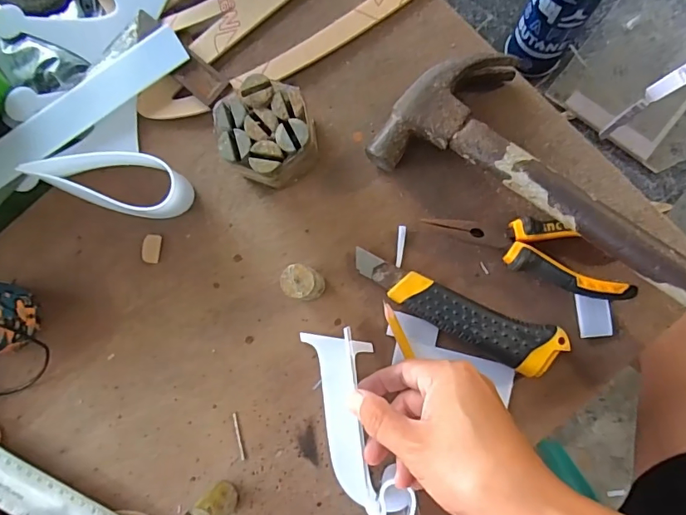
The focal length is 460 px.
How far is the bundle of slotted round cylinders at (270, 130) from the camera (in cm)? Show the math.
Opposite edges: (264, 75), (265, 186)
True size across the view ≈ 8.7 cm
Apparent size = √((265 - 264)² + (186 - 75)²) = 111 px
Distance = focal length · true size / apparent size = 460 · 8.7 / 111 = 36.1 cm
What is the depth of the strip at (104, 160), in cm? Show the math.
Opposite edges: (19, 165), (189, 208)
True size across the view ≈ 14.7 cm
Apparent size = √((189 - 19)² + (208 - 165)²) = 175 px
Distance = focal length · true size / apparent size = 460 · 14.7 / 175 = 38.6 cm
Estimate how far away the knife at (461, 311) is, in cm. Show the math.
Opposite edges: (356, 265), (570, 351)
True size across the view ≈ 17.7 cm
Apparent size = √((570 - 356)² + (351 - 265)²) = 231 px
Distance = focal length · true size / apparent size = 460 · 17.7 / 231 = 35.2 cm
